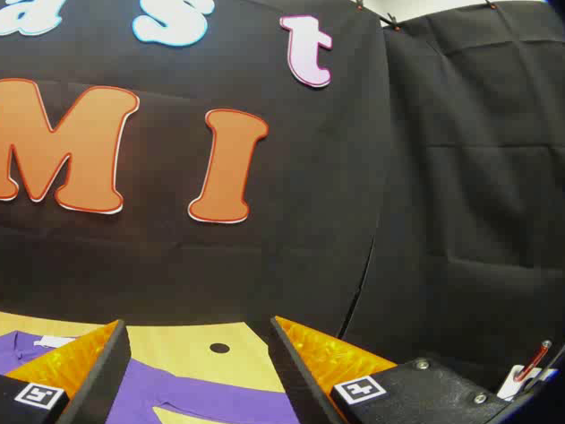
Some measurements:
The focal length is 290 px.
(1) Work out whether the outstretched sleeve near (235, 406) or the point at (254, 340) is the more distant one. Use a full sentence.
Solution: Looking at the outstretched sleeve near (235, 406) and the point at (254, 340), the one further back is the point at (254, 340).
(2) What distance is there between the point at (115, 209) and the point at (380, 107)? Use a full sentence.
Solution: A string stretched from the point at (115, 209) to the point at (380, 107) would measure 0.848 metres.
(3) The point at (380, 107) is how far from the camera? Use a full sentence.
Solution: The image puts the point at (380, 107) at a depth of 0.857 metres.
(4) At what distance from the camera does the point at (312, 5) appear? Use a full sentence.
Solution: The point at (312, 5) has a depth from the camera of 0.670 metres.
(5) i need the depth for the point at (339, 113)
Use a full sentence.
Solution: The point at (339, 113) lies at roughly 0.775 metres from the camera.
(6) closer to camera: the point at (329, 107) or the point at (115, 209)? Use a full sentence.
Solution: Looking at the point at (329, 107) and the point at (115, 209), the camera sits closer to the point at (115, 209).
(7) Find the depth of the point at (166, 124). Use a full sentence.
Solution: The distance between the lens and the point at (166, 124) is 0.523 metres.
